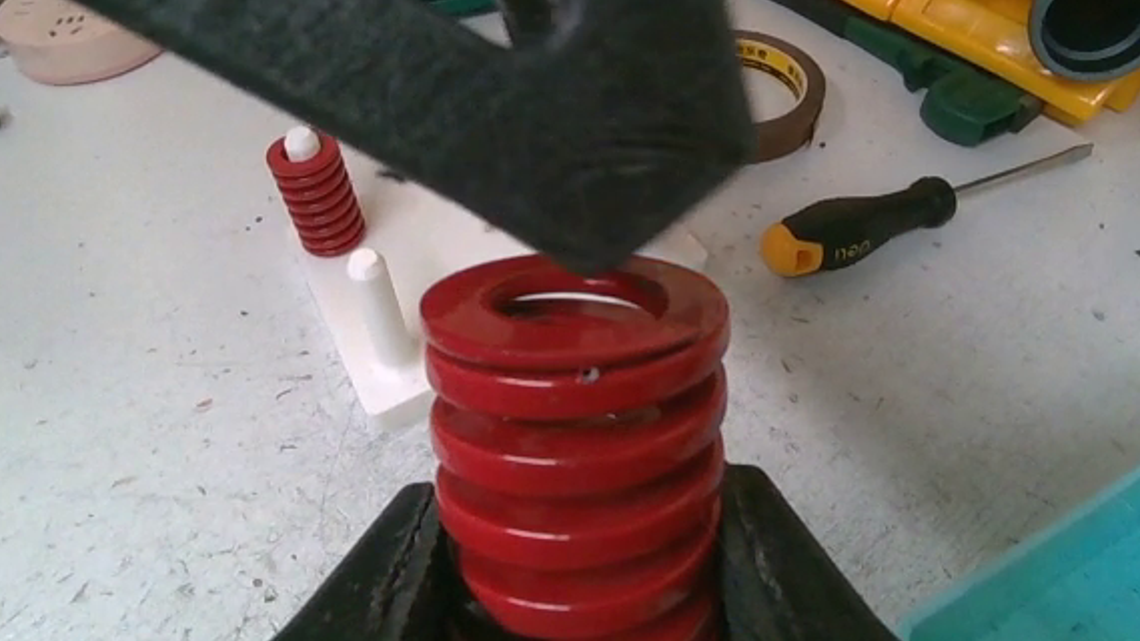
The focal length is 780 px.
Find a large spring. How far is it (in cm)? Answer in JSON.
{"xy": [582, 387], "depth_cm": 6.9}
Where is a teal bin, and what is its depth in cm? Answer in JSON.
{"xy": [1080, 633], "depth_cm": 24.3}
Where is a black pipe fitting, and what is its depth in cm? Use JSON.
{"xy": [1102, 9], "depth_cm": 36.6}
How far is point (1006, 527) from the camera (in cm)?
26.9
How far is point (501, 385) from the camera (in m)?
0.071
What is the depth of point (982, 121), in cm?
38.9
